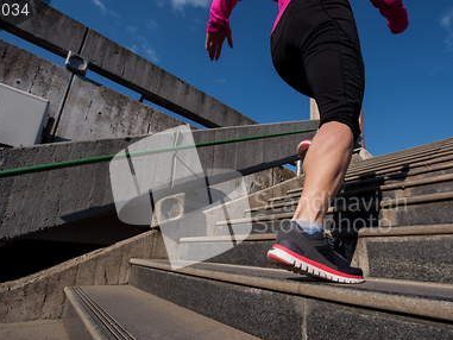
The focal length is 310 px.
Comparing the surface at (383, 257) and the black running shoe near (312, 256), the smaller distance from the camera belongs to the black running shoe near (312, 256).
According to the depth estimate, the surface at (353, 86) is 97.0cm from the camera.
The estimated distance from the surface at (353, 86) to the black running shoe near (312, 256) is 53.6cm.
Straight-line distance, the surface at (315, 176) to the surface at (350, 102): 26.1cm.
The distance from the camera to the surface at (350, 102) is 96.0cm.
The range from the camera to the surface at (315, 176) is 90.9cm.
